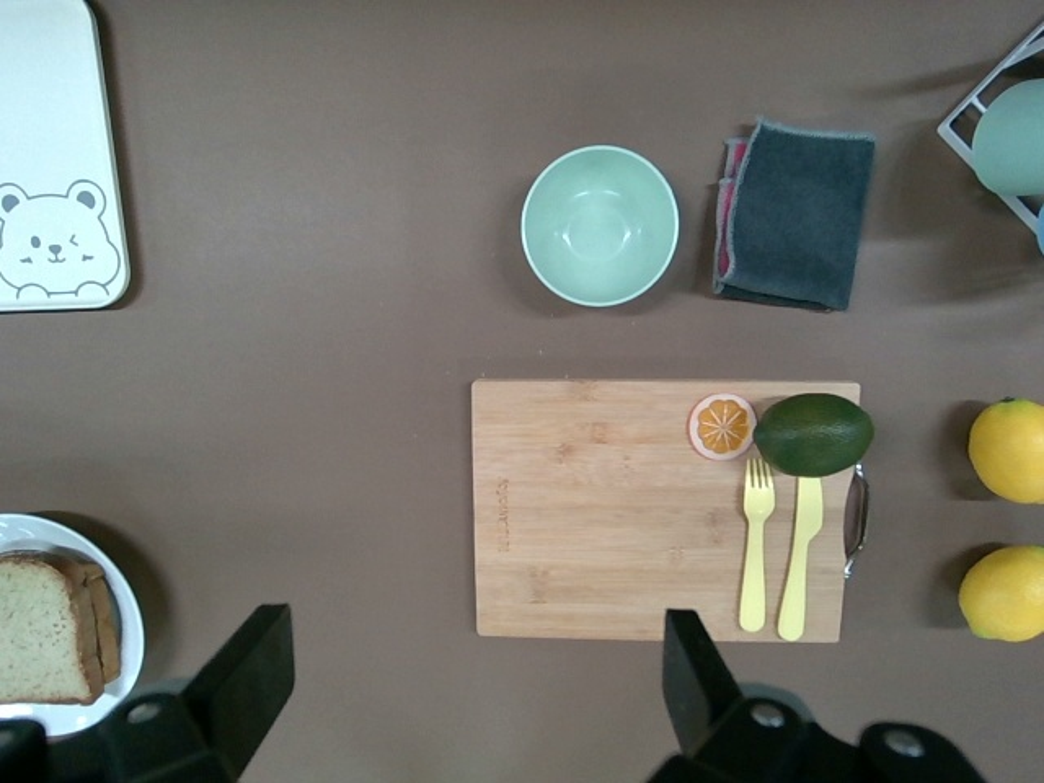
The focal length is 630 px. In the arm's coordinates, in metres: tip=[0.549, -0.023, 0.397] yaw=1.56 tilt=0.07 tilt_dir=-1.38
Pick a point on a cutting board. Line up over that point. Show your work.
Cutting board: at (607, 526)
Where the gripper would land: (540, 404)
Offset right in the picture ≈ 0.059 m
Offset up in the picture ≈ -0.111 m
Picture right, in the arm's axes = (cos(yaw), sin(yaw)) = (cos(1.56), sin(1.56)) = (0.011, 1.000)
Picture up, in the arm's axes = (-sin(yaw), cos(yaw)) = (-1.000, 0.011)
Move = offset right * picture right + offset up * picture up = 0.059 * (0.011, 1.000) + (-0.111) * (-1.000, 0.011) = (0.112, 0.058) m
Goal = tip + move = (0.549, -0.023) + (0.112, 0.058) = (0.661, 0.035) m
Length of the move = sqrt(0.112^2 + 0.058^2) = 0.126 m
Lined up before moving (within 0.02 m)? 0.126 >= 0.02, so no
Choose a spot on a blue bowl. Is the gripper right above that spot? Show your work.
Blue bowl: at (599, 212)
Where the gripper would land: (540, 404)
Offset right in the picture ≈ 0.051 m
Offset up in the picture ≈ 0.161 m
Picture right, in the arm's axes = (cos(yaw), sin(yaw)) = (cos(1.56), sin(1.56)) = (0.011, 1.000)
Picture up, in the arm's axes = (-sin(yaw), cos(yaw)) = (-1.000, 0.011)
Move = offset right * picture right + offset up * picture up = 0.051 * (0.011, 1.000) + 0.161 * (-1.000, 0.011) = (-0.160, 0.053) m
Goal = tip + move = (0.549, -0.023) + (-0.160, 0.053) = (0.389, 0.030) m
Length of the move = sqrt((-0.160)^2 + 0.053^2) = 0.169 m
Lined up (within 0.02 m)? 0.169 >= 0.02, so no
